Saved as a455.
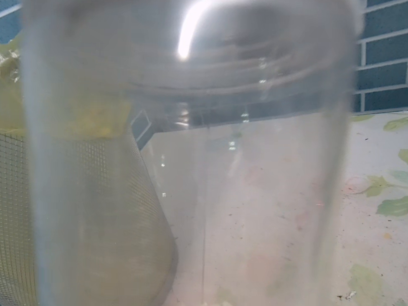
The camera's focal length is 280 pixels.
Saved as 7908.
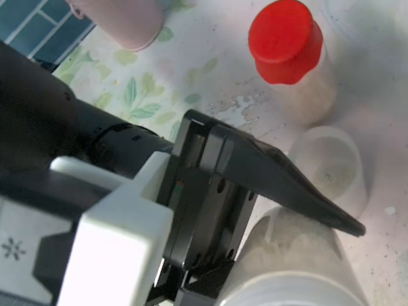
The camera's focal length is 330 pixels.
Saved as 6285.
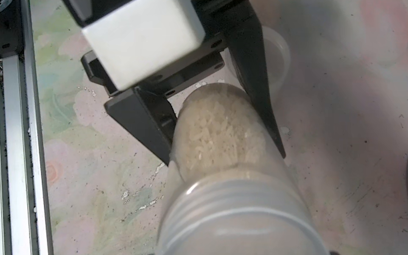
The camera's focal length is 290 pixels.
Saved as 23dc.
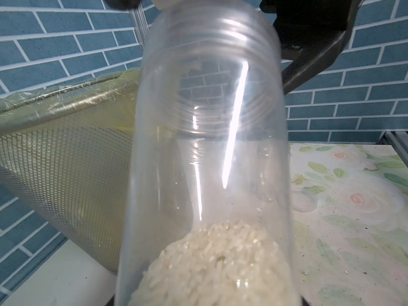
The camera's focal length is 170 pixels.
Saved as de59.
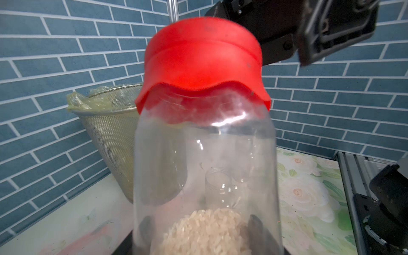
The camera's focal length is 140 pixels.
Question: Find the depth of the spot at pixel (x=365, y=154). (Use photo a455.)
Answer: 438mm

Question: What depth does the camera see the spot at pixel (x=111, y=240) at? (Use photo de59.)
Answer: 345mm

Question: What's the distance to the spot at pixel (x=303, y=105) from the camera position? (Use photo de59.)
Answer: 553mm

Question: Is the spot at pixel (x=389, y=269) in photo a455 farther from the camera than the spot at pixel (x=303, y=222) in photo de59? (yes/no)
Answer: No

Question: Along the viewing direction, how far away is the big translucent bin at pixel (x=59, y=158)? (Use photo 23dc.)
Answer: 174mm

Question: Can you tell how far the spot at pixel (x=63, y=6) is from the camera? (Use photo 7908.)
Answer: 709mm

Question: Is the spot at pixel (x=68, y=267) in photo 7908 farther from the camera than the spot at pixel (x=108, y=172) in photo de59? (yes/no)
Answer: No

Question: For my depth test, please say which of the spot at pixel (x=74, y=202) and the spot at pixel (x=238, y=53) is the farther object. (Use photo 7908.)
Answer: The spot at pixel (x=238, y=53)

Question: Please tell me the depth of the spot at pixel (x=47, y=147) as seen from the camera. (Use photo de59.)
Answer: 423mm

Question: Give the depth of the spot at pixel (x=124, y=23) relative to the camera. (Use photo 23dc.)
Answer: 571mm

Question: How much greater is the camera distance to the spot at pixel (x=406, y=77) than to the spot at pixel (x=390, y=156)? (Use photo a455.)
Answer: 116mm

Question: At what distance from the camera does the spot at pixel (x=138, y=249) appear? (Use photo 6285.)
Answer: 357mm

